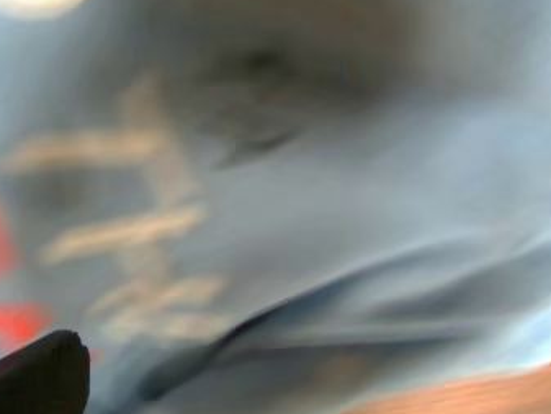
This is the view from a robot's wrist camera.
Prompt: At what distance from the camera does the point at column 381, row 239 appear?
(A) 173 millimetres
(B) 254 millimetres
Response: (A) 173 millimetres

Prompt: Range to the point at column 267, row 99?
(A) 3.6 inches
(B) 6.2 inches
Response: (B) 6.2 inches

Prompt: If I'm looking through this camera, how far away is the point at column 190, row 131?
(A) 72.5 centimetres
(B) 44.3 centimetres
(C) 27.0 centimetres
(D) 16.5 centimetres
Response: (D) 16.5 centimetres

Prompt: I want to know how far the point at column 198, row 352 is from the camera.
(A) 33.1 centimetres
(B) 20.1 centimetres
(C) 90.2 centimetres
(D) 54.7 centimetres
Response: (B) 20.1 centimetres

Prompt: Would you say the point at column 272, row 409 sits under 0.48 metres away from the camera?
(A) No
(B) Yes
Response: (B) Yes

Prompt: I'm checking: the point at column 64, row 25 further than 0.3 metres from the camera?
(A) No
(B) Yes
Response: (A) No

